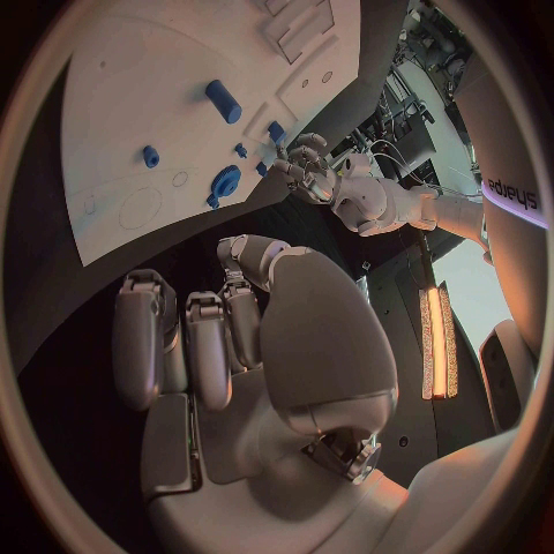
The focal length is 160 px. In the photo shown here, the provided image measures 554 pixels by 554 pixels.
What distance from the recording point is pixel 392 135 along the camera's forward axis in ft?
2.87

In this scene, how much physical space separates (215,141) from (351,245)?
9.318 ft

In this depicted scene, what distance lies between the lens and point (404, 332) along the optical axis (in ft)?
4.38

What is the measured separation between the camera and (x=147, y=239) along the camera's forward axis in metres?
0.22

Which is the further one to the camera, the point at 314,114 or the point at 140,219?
the point at 314,114

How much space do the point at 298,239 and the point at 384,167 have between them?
108.2 centimetres

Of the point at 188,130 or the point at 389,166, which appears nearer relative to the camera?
the point at 188,130

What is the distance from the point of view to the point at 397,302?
5.460ft

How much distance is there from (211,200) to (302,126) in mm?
232

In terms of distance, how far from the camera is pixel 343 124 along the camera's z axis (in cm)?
39.5

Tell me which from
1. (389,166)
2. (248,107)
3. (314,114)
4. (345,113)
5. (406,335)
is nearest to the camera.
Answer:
(248,107)

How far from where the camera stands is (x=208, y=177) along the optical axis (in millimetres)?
220

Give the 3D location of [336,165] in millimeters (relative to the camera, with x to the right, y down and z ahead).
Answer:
(669, -938, 1404)

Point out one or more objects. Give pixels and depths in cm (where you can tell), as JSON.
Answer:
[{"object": "gear", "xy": [222, 180], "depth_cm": 23.8}, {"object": "cylinder", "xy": [222, 100]}]

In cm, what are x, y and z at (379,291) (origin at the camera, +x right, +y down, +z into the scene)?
(165.4, 18.4, 209.4)

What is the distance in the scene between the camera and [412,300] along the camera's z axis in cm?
147.9

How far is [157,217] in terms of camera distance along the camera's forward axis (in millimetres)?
194

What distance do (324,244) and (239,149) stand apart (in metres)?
2.30
